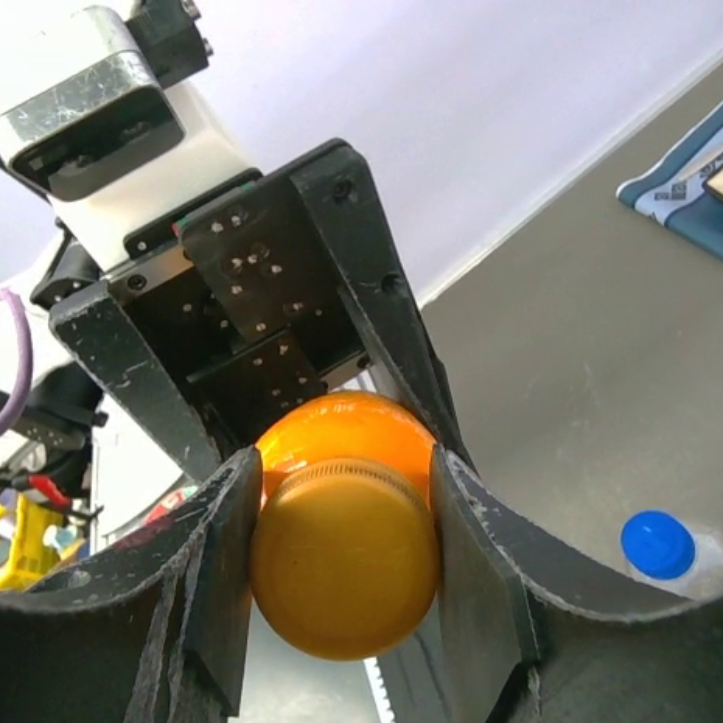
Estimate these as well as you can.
direction to move the shared orange bottle to reach the blue cap @ 656,543, left or right: right
Pushing the shared orange bottle to the blue cap @ 656,543 moves it, in depth from the camera, farther
